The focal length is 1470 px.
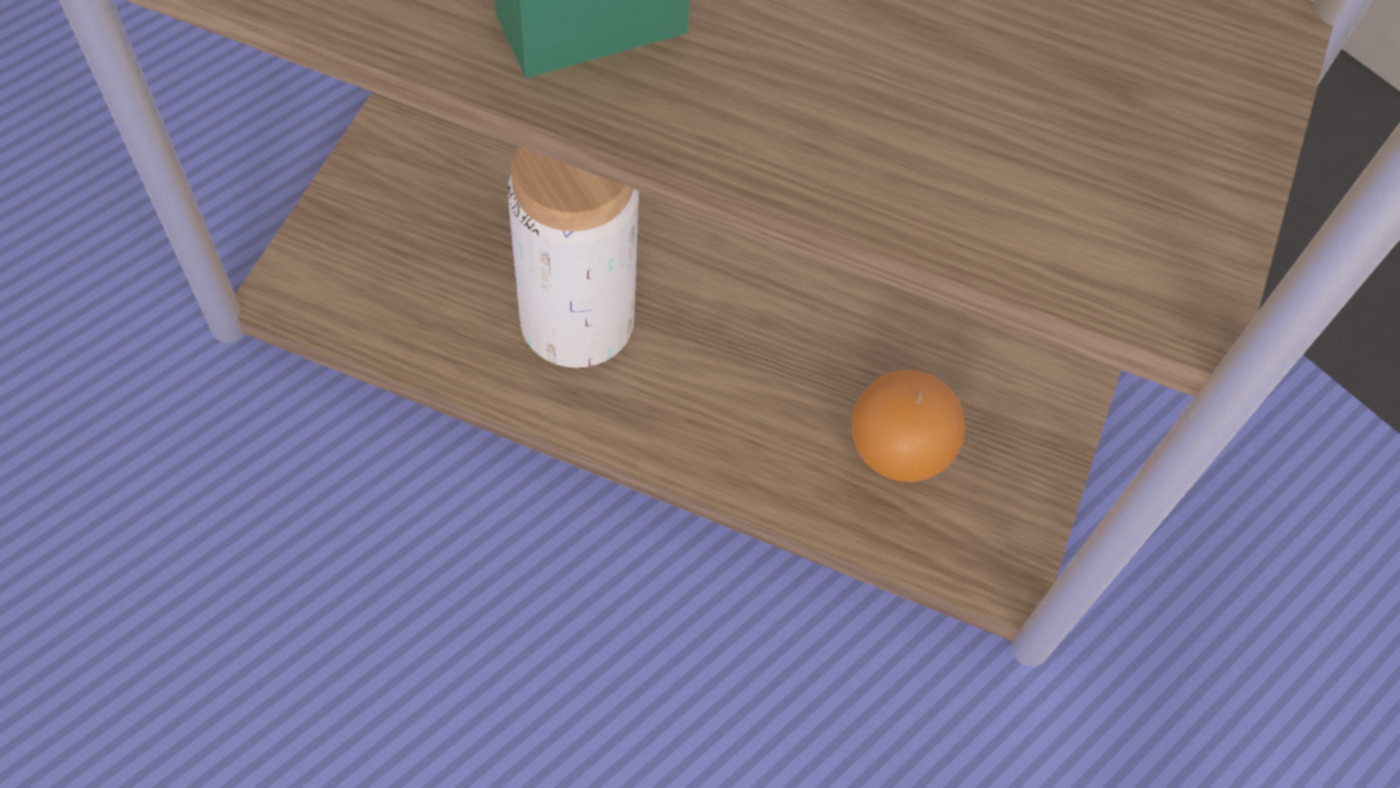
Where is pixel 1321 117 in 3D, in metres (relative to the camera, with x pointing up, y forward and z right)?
(0.413, 2.192, 0.928)

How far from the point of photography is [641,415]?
82.1 centimetres

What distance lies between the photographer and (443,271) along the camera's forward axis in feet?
2.818

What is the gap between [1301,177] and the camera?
7.007 ft

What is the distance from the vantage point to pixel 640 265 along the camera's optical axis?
86.9 cm

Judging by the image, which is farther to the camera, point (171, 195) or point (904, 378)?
point (904, 378)

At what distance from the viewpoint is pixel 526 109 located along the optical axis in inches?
22.38

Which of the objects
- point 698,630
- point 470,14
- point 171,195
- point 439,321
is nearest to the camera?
point 470,14

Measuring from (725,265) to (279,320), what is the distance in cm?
26.0

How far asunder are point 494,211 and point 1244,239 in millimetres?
464

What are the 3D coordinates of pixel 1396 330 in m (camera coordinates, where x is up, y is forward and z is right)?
(0.087, 2.019, 0.958)

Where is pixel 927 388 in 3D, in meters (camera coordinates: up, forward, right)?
(0.003, 0.777, 0.120)

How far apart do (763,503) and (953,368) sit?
14.2 centimetres

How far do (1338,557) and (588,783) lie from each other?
43.5 centimetres

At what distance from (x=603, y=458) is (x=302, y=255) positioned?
0.220 metres

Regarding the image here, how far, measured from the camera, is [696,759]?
74.9 centimetres

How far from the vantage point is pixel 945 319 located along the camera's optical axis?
2.832 ft

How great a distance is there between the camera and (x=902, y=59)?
1.940 ft

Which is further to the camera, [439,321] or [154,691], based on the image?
[439,321]

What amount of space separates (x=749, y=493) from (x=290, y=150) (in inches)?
14.44

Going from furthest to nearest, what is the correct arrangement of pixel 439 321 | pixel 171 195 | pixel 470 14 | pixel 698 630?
pixel 439 321, pixel 698 630, pixel 171 195, pixel 470 14

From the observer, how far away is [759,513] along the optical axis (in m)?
0.797

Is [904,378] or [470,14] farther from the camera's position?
[904,378]
